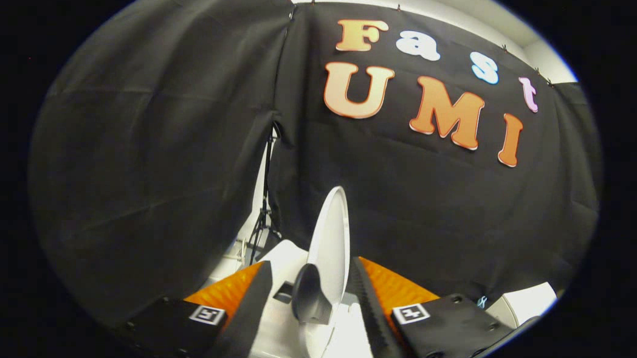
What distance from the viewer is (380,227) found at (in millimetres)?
967

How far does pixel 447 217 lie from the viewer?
0.833 metres

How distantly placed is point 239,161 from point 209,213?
327mm

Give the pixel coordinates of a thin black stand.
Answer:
[261,225]

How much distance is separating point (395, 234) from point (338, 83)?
94.6 cm

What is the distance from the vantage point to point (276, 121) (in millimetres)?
1041

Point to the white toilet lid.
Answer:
(330, 243)

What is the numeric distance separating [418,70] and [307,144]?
758mm

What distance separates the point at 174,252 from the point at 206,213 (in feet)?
0.906

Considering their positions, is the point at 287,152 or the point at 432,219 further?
the point at 287,152

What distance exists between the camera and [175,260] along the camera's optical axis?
0.630m

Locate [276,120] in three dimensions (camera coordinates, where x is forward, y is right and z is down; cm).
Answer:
(103.6, -23.6, -37.9)

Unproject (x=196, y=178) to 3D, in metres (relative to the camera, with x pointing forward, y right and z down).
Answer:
(0.696, -0.502, -0.003)

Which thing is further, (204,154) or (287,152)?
(287,152)

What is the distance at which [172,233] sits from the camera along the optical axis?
615 millimetres

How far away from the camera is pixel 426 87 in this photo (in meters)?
0.738

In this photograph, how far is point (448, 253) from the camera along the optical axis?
0.854 meters

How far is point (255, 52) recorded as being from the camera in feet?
2.338

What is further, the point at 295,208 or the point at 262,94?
the point at 295,208

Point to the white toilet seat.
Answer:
[346,349]
